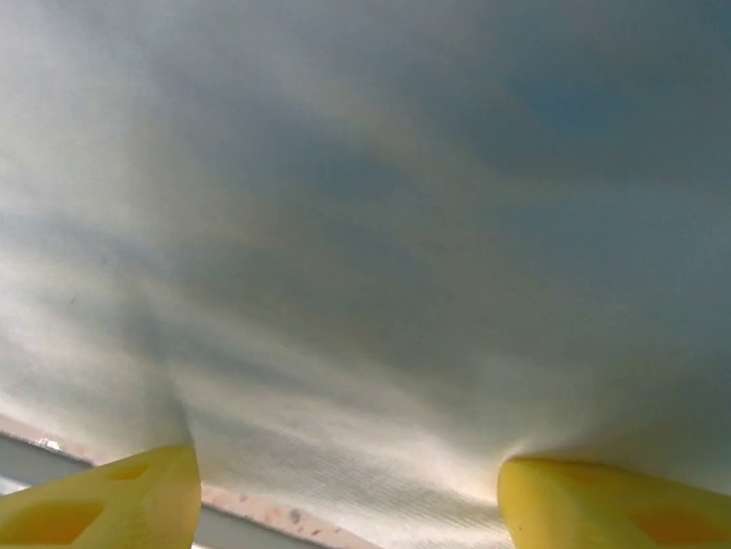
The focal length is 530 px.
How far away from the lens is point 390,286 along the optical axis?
69 mm

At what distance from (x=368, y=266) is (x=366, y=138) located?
1.7 cm

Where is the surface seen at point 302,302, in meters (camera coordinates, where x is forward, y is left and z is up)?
(0.074, 0.009, -0.004)

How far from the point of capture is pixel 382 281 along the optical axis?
0.069m

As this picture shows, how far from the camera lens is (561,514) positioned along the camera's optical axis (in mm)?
74

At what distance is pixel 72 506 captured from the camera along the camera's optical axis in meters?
0.069

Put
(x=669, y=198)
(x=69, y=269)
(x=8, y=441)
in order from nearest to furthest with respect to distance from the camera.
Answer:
1. (x=669, y=198)
2. (x=69, y=269)
3. (x=8, y=441)

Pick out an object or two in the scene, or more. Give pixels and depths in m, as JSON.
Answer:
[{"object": "white cloth", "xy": [360, 189], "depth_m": 0.062}]

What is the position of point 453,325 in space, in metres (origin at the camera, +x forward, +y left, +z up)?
(0.071, -0.012, -0.007)

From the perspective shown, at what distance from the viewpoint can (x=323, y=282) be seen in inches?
2.79

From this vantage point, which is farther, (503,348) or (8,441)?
(8,441)

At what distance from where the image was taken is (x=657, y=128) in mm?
52

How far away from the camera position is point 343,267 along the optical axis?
69 millimetres

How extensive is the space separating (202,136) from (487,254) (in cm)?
3.6

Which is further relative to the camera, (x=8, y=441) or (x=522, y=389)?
(x=8, y=441)

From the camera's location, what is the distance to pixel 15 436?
0.376ft

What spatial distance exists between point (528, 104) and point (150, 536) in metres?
0.073

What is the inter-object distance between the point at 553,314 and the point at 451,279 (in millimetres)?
14
